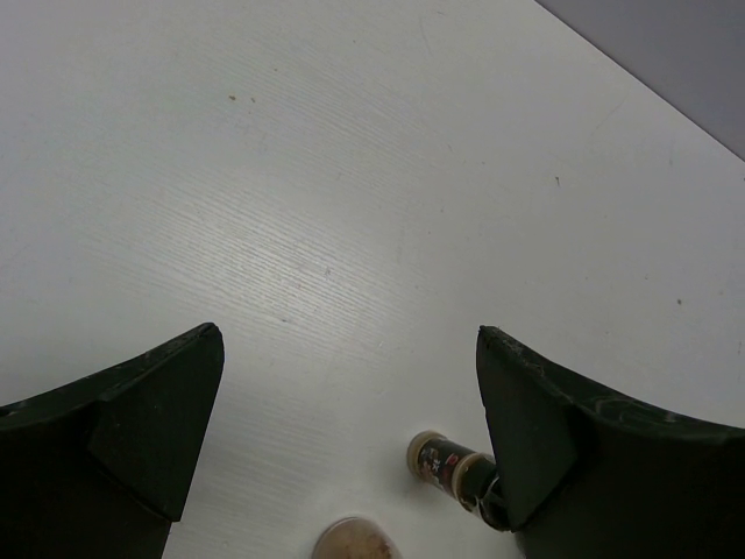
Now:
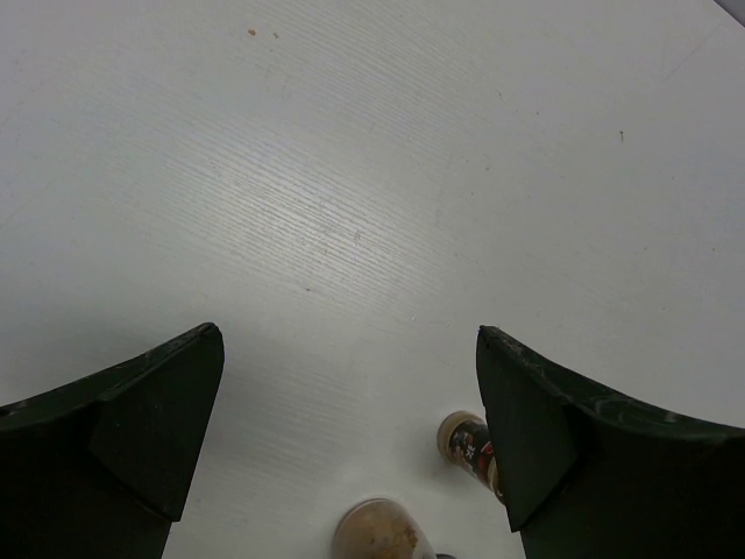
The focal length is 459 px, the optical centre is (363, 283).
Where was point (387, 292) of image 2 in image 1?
[355, 322]
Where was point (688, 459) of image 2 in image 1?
on the gripper
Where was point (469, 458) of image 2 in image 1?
[435, 471]
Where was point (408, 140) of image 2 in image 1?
[370, 187]
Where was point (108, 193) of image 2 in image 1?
[102, 237]
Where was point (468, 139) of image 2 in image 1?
[423, 185]
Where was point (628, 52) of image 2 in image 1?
[557, 112]
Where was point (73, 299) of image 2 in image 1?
[67, 333]
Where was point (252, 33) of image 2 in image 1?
[232, 98]
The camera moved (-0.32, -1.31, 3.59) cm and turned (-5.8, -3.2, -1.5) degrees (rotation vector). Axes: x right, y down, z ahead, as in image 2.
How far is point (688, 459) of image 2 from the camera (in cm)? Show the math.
Same point in image 1: it moves with the camera, so can't triangulate
Depth by eye ≈ 5.1 cm
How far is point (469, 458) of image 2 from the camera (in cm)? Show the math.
Same point in image 1: (435, 471)
Lens distortion: small
Without the rotation = (435, 471) rotated by (5.8, 3.2, 1.5) degrees = (454, 422)
Disparity in y = 422 − 458 = -36 px
Pixels from centre = 422 − 283 = 139 px
Depth = (focal length × move down − pixels from centre × move ahead) / disparity = (459 × (-1.31) − 139 × 3.59) / (-36) = (-601.29 − 499.01) / (-36) = -1100.3 / (-36) = 30.6 cm
